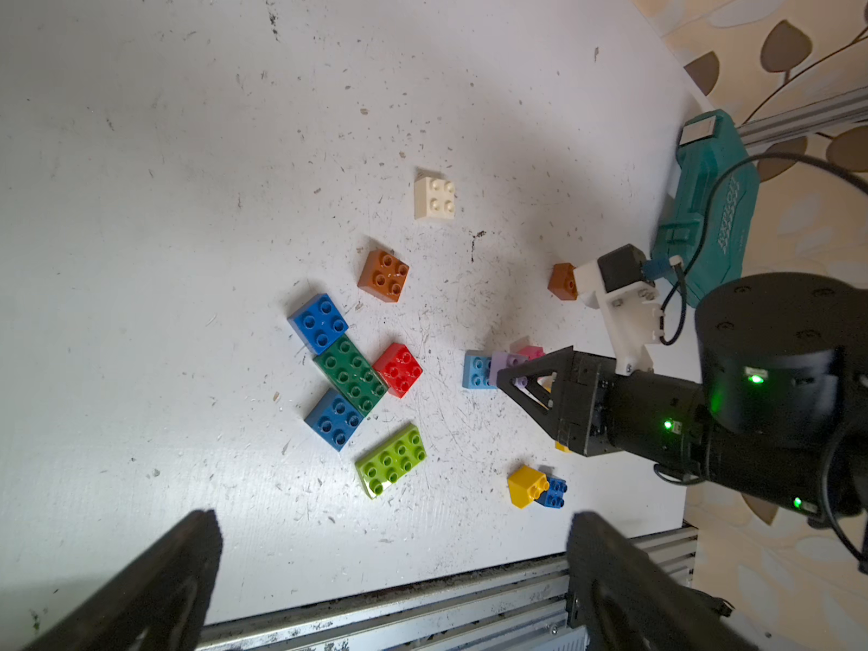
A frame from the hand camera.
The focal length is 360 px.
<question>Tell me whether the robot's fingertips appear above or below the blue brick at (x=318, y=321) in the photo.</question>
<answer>Below.</answer>
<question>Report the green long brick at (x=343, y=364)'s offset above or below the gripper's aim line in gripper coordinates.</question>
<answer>Down 2.7in.</answer>
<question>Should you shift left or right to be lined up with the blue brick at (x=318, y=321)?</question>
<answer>Left.</answer>
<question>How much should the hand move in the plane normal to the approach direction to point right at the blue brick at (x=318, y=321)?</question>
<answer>Left 2.2in, down 1.2in.</answer>
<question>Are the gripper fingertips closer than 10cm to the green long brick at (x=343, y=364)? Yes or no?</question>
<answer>No.</answer>
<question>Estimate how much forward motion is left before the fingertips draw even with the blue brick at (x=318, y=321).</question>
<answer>7.0in.</answer>
